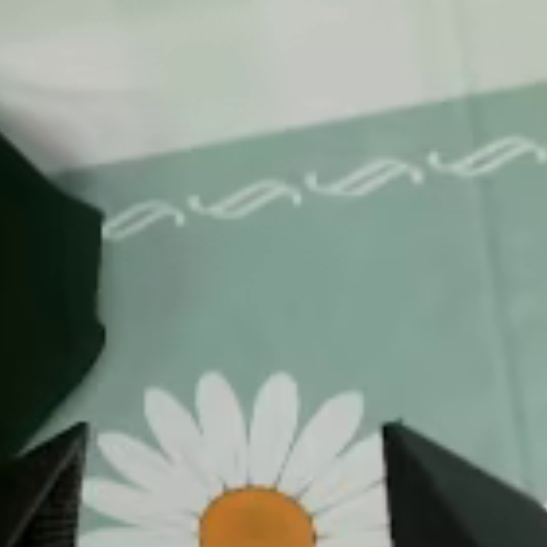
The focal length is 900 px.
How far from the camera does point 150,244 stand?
27.7 centimetres

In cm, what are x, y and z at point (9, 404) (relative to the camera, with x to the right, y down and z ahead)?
(-8.7, 4.3, 29.3)

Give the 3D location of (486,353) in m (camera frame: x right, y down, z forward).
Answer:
(0.066, 0.025, 0.284)

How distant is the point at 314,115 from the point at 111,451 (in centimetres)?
13.0

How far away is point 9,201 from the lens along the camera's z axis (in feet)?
0.898

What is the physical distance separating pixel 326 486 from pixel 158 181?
0.381ft

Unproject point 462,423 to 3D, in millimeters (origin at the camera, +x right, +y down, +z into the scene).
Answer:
(61, 48, 291)

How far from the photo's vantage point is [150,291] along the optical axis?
0.281 metres

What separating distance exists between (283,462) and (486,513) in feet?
0.511

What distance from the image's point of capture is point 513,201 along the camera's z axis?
0.884 ft

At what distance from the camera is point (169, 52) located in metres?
0.260

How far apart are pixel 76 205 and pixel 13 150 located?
25 mm

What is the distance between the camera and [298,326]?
283 mm

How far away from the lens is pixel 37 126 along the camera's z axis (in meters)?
0.268

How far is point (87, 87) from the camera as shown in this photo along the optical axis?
26.4 cm

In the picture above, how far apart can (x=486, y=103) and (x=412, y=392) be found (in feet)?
0.304

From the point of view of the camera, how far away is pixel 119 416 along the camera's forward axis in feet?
0.967

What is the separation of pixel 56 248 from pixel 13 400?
5.5cm
